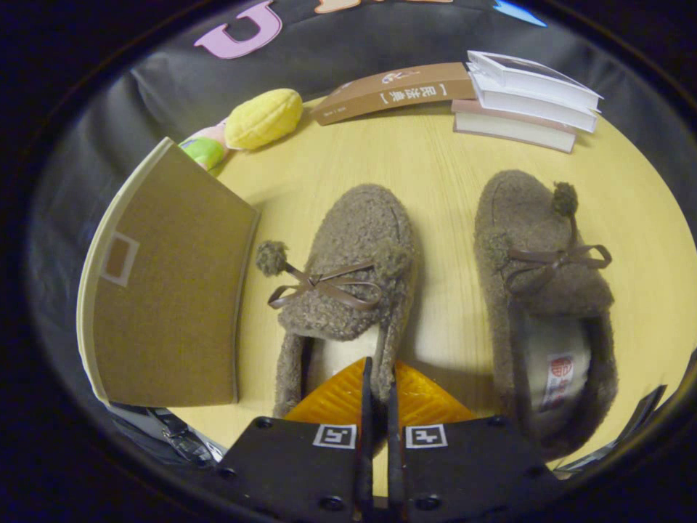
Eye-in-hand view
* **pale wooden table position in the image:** (436, 167)
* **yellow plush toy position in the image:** (263, 118)
